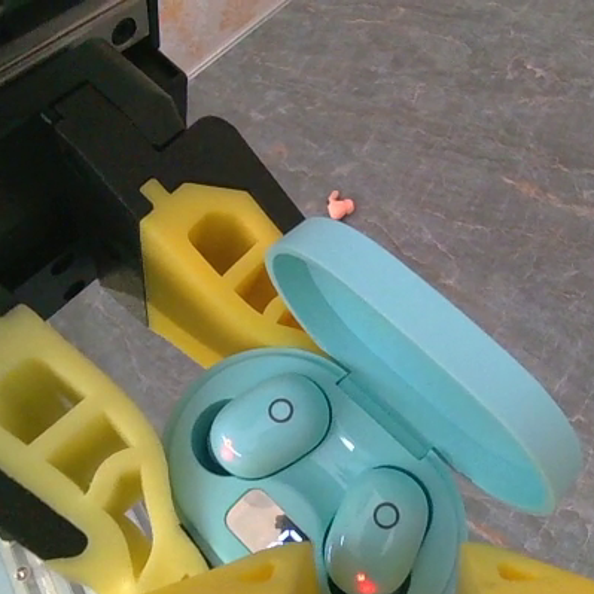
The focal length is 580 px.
Operator: Edge to edge, how wide is the light blue earbud at x=277, y=420 in inches?
Robot: 0.6 inches
Operator: What is the distance between the camera and the light blue earbud at x=277, y=420 in inches?
Robot: 3.9 inches
Operator: For this image, determine the depth of the light-blue oval case. I need it in inches.
Robot: 4.3 inches
